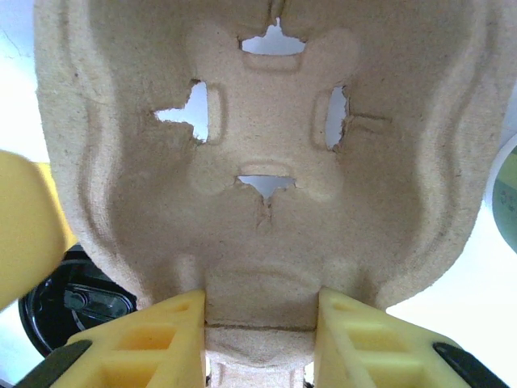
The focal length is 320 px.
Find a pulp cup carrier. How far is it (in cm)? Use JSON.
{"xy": [266, 235], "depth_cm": 9.2}
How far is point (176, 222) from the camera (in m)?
0.093
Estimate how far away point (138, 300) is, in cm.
8.9
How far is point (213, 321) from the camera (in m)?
0.082
